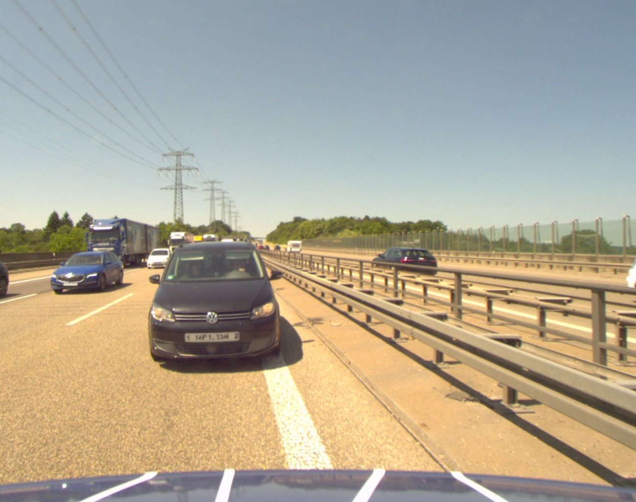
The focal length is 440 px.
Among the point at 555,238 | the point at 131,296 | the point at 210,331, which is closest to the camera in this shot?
the point at 210,331

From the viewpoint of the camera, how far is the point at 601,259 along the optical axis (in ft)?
108

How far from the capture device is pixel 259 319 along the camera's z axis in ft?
18.8

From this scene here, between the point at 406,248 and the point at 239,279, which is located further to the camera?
the point at 406,248

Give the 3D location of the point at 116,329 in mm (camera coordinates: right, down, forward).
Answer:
(-4228, 1630, 8546)

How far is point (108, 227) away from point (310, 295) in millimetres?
23247

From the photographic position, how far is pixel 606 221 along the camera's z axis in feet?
109

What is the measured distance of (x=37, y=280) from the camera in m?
21.5

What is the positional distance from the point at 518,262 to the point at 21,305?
121 ft

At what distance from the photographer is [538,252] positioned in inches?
1539

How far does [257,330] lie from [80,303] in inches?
374

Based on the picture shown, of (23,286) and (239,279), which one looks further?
(23,286)

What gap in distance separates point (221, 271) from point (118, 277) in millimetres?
10812

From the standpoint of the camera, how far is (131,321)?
9.43 metres

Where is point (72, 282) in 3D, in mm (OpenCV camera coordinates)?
(-8459, 1088, 13816)

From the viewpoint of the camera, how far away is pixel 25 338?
755 centimetres

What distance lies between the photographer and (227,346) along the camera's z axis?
17.1 feet

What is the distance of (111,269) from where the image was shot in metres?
15.9

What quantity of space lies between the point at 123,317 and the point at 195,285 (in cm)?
405

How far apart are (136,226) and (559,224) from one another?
33.0m

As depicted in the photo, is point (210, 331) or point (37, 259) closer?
point (210, 331)

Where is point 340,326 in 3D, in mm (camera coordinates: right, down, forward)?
(321, 1403, 8525)

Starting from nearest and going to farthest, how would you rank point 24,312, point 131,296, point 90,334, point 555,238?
point 90,334 < point 24,312 < point 131,296 < point 555,238
